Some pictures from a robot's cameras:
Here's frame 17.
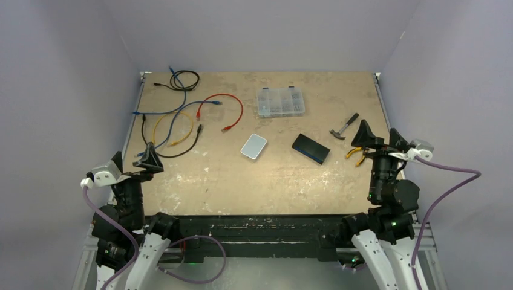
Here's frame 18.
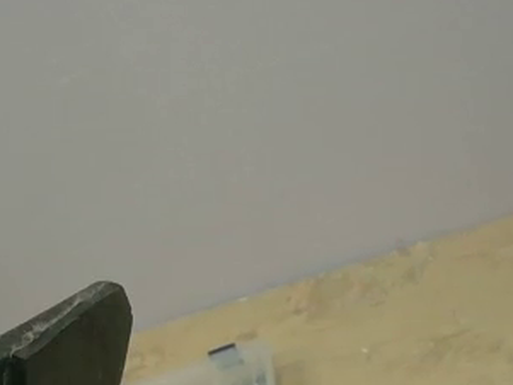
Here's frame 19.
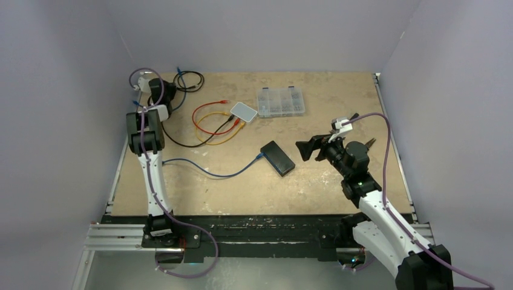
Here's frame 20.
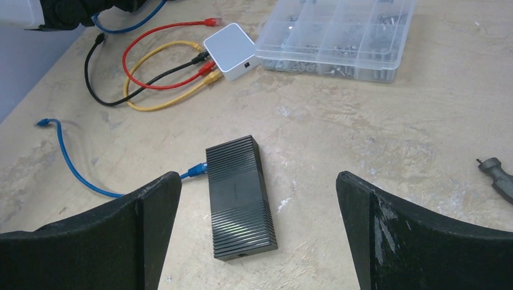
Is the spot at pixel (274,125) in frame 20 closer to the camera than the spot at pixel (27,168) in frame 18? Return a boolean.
true
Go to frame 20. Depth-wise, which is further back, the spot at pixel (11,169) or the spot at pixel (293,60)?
the spot at pixel (11,169)
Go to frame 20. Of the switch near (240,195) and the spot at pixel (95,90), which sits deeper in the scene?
the spot at pixel (95,90)
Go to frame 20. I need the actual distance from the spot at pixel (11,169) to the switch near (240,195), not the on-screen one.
19.3 in
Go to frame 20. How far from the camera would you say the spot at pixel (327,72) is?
14.7 in
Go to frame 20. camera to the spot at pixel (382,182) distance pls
11.6 in
